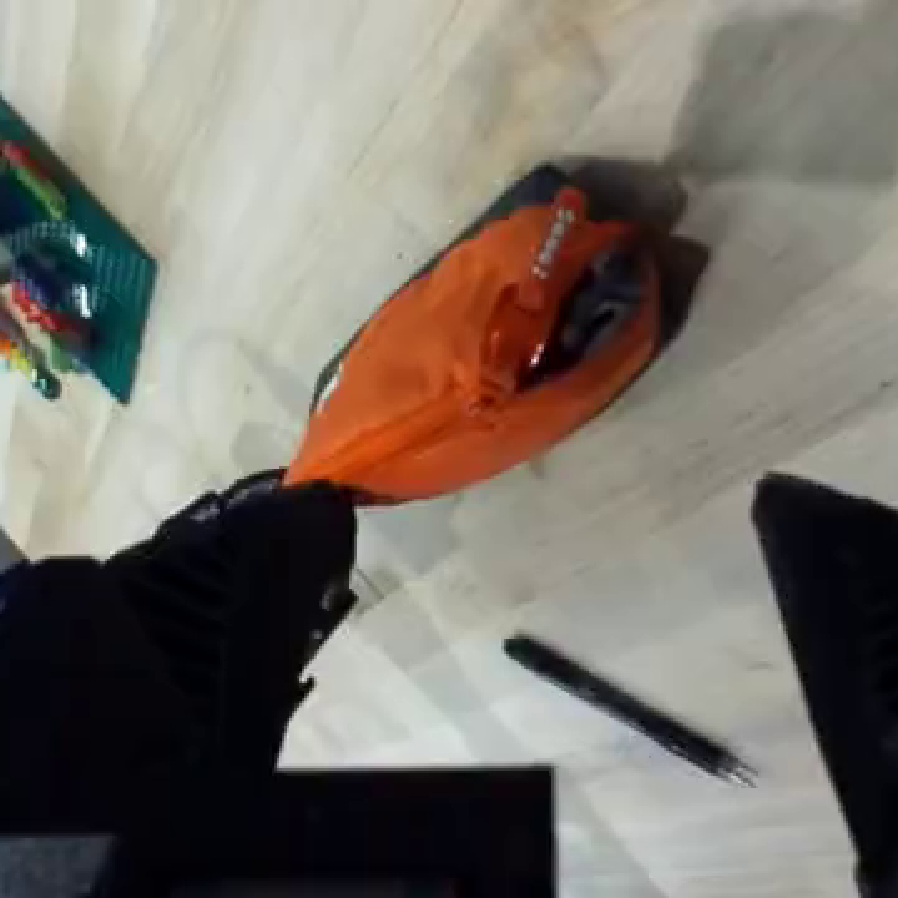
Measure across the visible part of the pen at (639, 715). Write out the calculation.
Real span ≈ 14.4 cm
Opposite edges: (506, 639), (753, 781)
Span in the image = sqrt((753 - 506)^2 + (781 - 639)^2) = 285 px
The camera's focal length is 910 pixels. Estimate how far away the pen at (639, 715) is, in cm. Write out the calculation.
Depth = focal length * real span / span in the image = 910 * 14.4 / 285 = 46.0 cm
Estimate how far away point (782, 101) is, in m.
0.265
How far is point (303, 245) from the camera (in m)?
0.433
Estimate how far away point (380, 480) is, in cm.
31.9
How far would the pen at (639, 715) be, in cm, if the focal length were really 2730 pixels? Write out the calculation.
Depth = focal length * real span / span in the image = 2730 * 14.4 / 285 = 137.9 cm
